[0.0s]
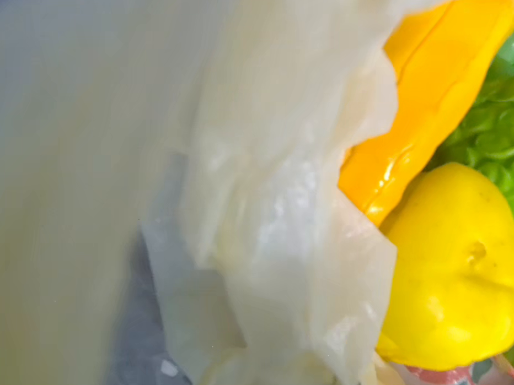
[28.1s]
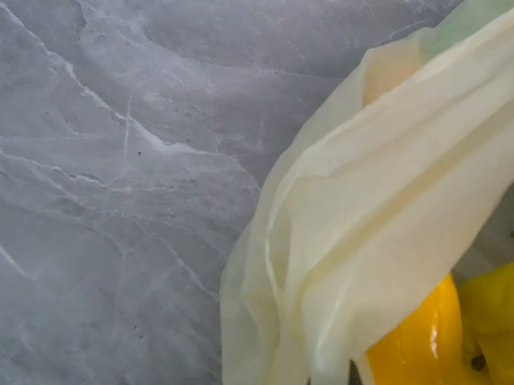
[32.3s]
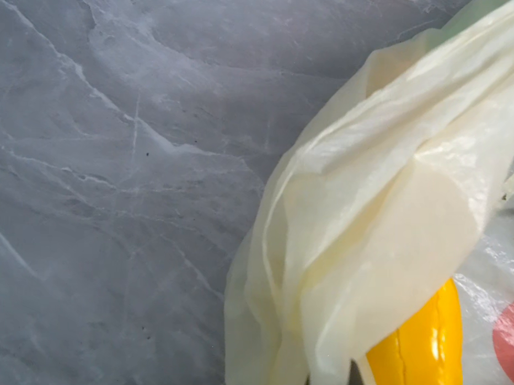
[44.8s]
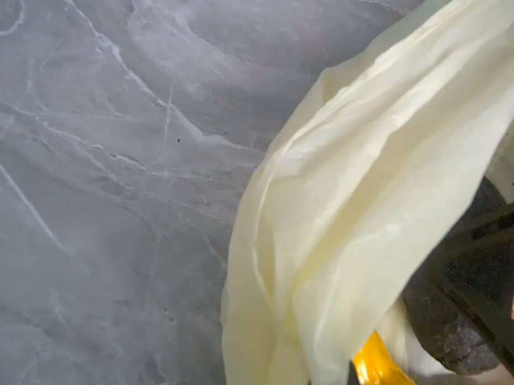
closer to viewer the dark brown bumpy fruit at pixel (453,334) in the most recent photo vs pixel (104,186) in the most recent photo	dark brown bumpy fruit at pixel (453,334) in the most recent photo
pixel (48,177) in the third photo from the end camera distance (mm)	200
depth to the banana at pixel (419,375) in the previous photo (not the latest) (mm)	124
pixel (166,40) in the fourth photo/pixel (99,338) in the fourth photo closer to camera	pixel (99,338) in the fourth photo
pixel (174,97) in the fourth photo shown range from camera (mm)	213
